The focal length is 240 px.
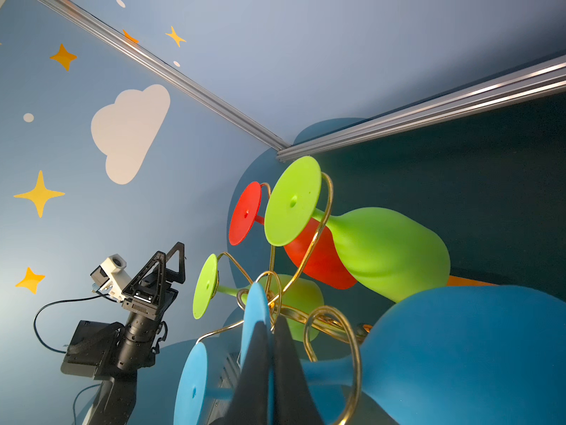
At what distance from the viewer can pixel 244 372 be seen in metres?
0.07

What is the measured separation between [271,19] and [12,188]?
728mm

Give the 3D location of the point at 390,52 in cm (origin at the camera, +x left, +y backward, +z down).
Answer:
(-18.4, -41.0, -26.0)

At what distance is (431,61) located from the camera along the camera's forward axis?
1.324ft

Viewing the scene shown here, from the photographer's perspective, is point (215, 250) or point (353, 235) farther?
point (215, 250)

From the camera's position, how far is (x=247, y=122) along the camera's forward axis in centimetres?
81.4

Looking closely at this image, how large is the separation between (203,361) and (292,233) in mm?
155

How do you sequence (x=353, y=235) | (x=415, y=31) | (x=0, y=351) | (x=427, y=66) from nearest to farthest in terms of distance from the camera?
(x=353, y=235)
(x=415, y=31)
(x=427, y=66)
(x=0, y=351)

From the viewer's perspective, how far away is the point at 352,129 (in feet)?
1.95

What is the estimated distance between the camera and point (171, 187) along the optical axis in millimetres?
734

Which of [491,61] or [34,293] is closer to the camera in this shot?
[491,61]

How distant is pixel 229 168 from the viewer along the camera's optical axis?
0.83 metres

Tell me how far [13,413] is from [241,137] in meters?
0.93

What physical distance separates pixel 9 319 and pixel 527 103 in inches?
45.62

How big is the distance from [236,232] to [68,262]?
638 millimetres

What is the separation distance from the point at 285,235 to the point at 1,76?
83.8 cm

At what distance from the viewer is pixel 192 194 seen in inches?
30.32

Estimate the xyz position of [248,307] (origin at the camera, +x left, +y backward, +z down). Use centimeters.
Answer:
(1.7, -11.4, 4.1)

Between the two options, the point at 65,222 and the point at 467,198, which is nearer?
the point at 467,198

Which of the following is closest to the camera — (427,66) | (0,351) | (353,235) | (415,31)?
(353,235)

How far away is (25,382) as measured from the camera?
598 mm

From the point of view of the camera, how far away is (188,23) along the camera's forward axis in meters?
0.48

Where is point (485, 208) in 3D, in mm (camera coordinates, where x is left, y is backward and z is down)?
(-315, -400, -8)
